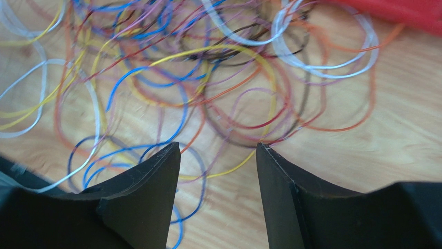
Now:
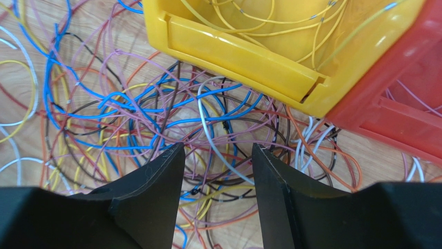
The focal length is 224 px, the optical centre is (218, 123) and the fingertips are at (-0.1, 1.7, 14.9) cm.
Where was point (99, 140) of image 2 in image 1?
[114, 37]
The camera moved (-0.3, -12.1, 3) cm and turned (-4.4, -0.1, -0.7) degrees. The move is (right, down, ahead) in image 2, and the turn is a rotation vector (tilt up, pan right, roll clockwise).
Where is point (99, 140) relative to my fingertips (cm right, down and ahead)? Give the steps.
Match in image 1: (114, 37)
Lens distortion: small
Without the rotation = (114, 37) rotated by (4.4, 0.1, 0.7) degrees = (112, 15)
Shift in y = 15 - 140 = -125 px
Pixels from centre = 15 - 123 = -108 px
Depth = (focal length · move down - pixels from centre · move ahead) / shift = (224 · (-12.1) - (-108) · 3) / (-125) = (-2710.4 - (-324)) / (-125) = -2386.4 / (-125) = 19.1 cm
Right of the camera = (x - centre x) · depth / focal length = (99 - 218) · 19.1 / 224 = -10.1 cm
Down from the camera = (y - centre y) · depth / focal length = (140 - 123) · 19.1 / 224 = 1.4 cm
From the fingertips = (right, down, depth) - fingertips = (-10.1, 1.4, 19.1) - (-0.1, 1.7, 14.9) = (-10.0, -0.3, 4.2) cm
Would closing now pinch that exact spot? no
